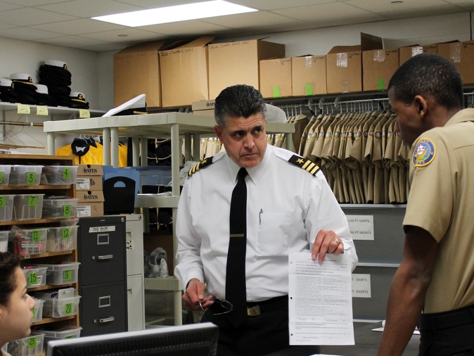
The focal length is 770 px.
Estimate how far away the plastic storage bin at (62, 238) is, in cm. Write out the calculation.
Opposite edges: (46, 238), (77, 238)
Real size ≈ 17.0 cm
Size in the image = 77 − 46 = 31 px
Distance = focal length × real size ÷ size in the image = 770 × 17.0 ÷ 31 = 422.3 cm
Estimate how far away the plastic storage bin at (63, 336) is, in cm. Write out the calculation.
Opposite edges: (44, 337), (80, 332)
Real size ≈ 21.0 cm
Size in the image = √((80 − 44)² + (337 − 332)²) = 36 px
Distance = focal length × real size ÷ size in the image = 770 × 21.0 ÷ 36 = 449.2 cm
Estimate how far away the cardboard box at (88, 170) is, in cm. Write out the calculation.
Opposite edges: (77, 170), (103, 169)
Real size ≈ 15.7 cm
Size in the image = √((103 − 77)² + (170 − 169)²) = 26 px
Distance = focal length × real size ÷ size in the image = 770 × 15.7 ÷ 26 = 465.0 cm
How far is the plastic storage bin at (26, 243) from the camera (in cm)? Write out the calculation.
Opposite edges: (10, 241), (46, 241)
Real size ≈ 20.0 cm
Size in the image = 46 − 10 = 36 px
Distance = focal length × real size ÷ size in the image = 770 × 20.0 ÷ 36 = 427.8 cm
